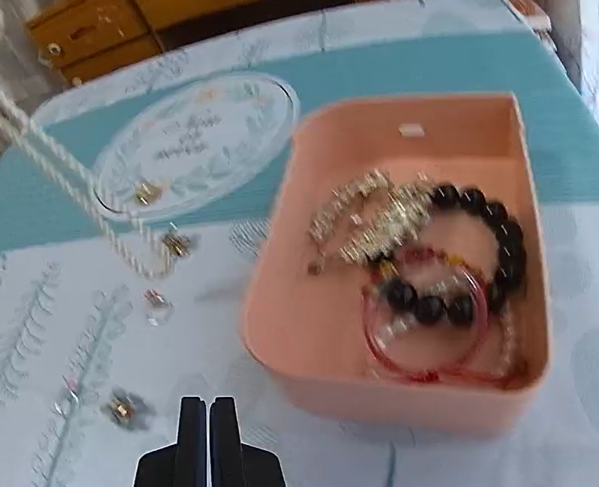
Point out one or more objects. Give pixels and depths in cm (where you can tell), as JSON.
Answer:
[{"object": "black bead bracelet", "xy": [494, 228]}, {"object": "flower brooch", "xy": [179, 244], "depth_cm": 29.8}, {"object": "white pearl necklace", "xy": [2, 115]}, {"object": "small clasp", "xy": [126, 406], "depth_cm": 21.6}, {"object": "pink box", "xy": [400, 408], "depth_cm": 16.4}]

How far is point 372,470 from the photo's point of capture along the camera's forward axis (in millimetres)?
175

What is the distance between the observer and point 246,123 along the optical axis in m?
0.373

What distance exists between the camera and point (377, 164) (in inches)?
11.40

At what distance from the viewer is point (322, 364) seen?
0.209 metres

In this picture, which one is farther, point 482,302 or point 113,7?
point 113,7

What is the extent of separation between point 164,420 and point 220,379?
0.036 m

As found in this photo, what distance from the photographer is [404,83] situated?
352 mm

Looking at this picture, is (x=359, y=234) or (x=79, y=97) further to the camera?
(x=79, y=97)

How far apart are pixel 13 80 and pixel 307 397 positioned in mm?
1299

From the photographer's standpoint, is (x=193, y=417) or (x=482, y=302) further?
(x=482, y=302)

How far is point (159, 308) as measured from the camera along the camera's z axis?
0.873 feet

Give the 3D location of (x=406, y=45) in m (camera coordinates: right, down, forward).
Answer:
(0.106, -0.183, 0.394)

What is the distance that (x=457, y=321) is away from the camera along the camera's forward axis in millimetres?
194

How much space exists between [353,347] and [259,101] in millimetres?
257

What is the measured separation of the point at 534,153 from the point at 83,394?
1.039ft

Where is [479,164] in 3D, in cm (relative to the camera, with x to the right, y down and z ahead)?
(11.3, -5.1, 26.9)

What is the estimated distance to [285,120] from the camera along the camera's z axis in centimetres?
36.0
